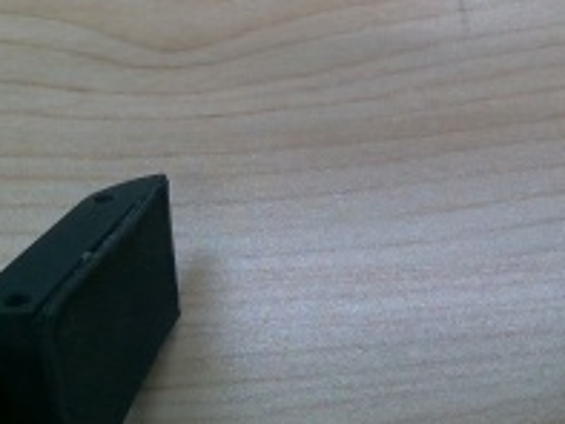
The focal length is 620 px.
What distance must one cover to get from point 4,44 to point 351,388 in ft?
0.372

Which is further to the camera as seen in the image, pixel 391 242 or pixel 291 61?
pixel 291 61

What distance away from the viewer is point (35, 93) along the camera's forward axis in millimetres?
146

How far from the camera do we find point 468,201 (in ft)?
0.401

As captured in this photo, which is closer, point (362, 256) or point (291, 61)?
point (362, 256)

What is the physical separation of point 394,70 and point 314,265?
0.164 ft

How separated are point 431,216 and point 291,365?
3.9 cm

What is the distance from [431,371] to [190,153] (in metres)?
0.066

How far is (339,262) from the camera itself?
0.120 meters

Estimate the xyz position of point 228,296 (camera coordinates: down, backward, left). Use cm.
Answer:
(1.6, -12.1, 1.0)

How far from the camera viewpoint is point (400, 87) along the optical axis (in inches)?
5.36

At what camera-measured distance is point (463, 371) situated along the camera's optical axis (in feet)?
0.356

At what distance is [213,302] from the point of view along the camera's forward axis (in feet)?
0.395

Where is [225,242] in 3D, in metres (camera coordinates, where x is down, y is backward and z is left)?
(0.006, -0.125, 0.011)

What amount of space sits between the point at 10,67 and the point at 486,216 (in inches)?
4.43

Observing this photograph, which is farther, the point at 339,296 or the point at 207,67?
the point at 207,67

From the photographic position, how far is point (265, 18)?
15.0cm

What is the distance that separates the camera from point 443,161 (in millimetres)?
127

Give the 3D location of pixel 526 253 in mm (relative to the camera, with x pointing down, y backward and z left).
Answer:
(8, -116, -47)

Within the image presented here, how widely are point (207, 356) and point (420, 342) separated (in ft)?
0.126

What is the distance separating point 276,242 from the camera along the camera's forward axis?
12.4 centimetres
